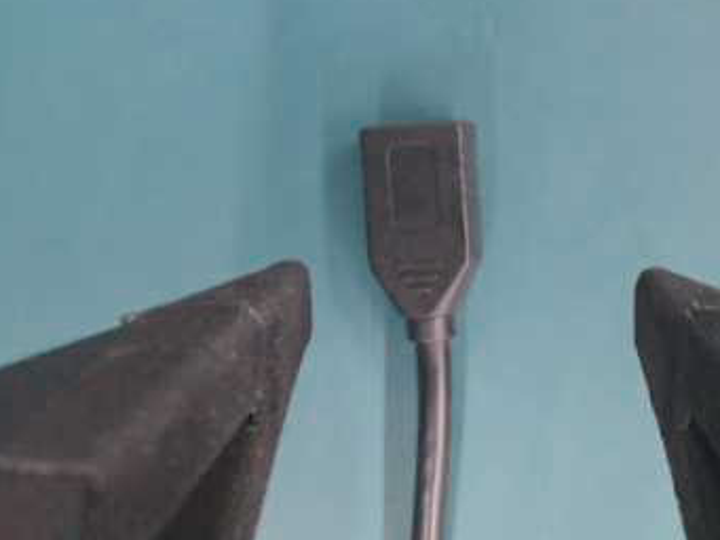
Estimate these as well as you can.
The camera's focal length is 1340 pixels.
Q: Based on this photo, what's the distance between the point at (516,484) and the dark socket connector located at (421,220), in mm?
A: 49 millimeters.
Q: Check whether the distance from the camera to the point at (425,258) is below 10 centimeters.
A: No.
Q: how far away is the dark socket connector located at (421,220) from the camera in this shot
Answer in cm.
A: 22.2 centimeters.
